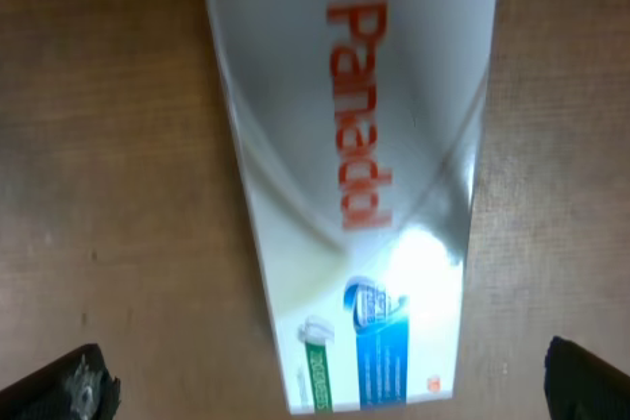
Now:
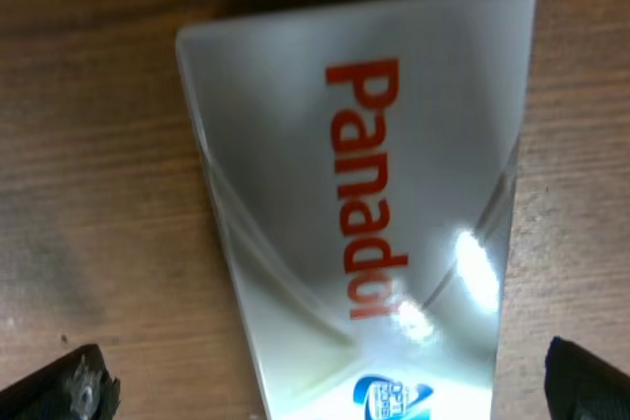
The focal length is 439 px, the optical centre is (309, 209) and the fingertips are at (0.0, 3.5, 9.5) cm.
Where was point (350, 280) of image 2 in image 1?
[343, 195]
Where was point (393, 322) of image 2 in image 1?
[378, 233]
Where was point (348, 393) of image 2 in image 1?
[339, 298]
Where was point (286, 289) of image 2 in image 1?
[289, 199]
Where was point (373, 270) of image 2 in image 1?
[362, 187]
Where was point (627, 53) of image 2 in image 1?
[590, 10]
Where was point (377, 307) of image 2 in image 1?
[365, 219]
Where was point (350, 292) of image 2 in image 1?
[342, 205]
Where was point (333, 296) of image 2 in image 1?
[329, 208]
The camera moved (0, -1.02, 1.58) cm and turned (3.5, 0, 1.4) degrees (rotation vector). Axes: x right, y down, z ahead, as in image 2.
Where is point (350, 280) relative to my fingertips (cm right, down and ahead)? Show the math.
In image 1: (343, 195)
Lens distortion: small
Without the rotation = (343, 195) rotated by (-3.5, 0, -1.4) degrees = (343, 221)
Disparity in y = 221 - 280 = -59 px
Pixels from centre = 221 - 209 = 12 px
Depth = (focal length * move down - pixels from centre * move ahead) / disparity = (439 * (-1.02) - 12 * 1.58) / (-59) = (-447.78 - 18.96) / (-59) = -466.74 / (-59) = 7.9 cm
Right of the camera = (x - centre x) * depth / focal length = (350 - 309) * 7.9 / 439 = 0.7 cm
Down from the camera = (y - centre y) * depth / focal length = (280 - 209) * 7.9 / 439 = 1.3 cm
Offset = (right, down, depth) - fingertips = (0.7, 1.3, 7.9) - (0.0, 3.5, 9.5) = (0.7, -2.2, -1.6) cm
Would closing now pinch that exact spot? no
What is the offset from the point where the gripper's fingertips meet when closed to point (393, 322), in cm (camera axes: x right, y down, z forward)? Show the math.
In image 1: (378, 233)
Lens distortion: small
Without the rotation = (378, 233) rotated by (-3.5, 0, -1.4) degrees = (379, 258)
Disparity in y = 258 - 322 = -64 px
Pixels from centre = 258 - 209 = 49 px
Depth = (focal length * move down - pixels from centre * move ahead) / disparity = (439 * (-1.02) - 49 * 1.58) / (-64) = (-447.78 - 77.42) / (-64) = -525.2 / (-64) = 8.2 cm
Right of the camera = (x - centre x) * depth / focal length = (393 - 309) * 8.2 / 439 = 1.6 cm
Down from the camera = (y - centre y) * depth / focal length = (322 - 209) * 8.2 / 439 = 2.1 cm
Offset = (right, down, depth) - fingertips = (1.6, 2.1, 8.2) - (0.0, 3.5, 9.5) = (1.6, -1.4, -1.3) cm
Would closing now pinch that exact spot? maybe
